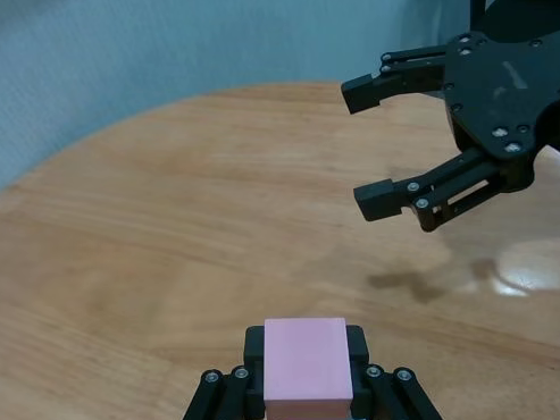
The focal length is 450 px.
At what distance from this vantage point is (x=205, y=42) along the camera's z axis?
58.4cm

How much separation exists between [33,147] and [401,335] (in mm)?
395

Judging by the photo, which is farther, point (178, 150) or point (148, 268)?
point (178, 150)

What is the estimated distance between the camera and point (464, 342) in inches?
10.12

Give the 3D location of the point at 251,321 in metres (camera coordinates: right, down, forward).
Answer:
(-0.019, 0.073, 0.290)

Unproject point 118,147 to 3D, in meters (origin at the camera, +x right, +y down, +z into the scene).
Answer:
(-0.162, -0.063, 0.446)

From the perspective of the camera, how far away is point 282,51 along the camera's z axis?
0.723 meters

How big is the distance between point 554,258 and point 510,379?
3.55 inches

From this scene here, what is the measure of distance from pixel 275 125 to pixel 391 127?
10.6 cm

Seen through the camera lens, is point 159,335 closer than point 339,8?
Yes

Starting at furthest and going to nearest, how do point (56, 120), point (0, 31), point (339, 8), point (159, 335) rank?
point (339, 8) > point (56, 120) > point (0, 31) > point (159, 335)

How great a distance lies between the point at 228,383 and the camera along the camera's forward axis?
0.147 meters

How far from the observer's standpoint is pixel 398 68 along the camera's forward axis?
246 mm

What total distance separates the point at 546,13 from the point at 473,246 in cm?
102.5

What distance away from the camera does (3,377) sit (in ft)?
0.967

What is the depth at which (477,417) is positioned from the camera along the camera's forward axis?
23.0 cm

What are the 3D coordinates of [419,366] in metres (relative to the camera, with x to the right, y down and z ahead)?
(0.080, 0.089, 0.252)

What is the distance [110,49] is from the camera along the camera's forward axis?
481mm

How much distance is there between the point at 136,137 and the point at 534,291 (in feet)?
1.216

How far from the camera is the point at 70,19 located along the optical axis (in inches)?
17.12

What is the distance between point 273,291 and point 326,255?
45 millimetres

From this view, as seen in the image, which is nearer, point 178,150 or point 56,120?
point 178,150

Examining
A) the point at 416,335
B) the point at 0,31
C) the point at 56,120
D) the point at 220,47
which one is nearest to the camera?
the point at 416,335
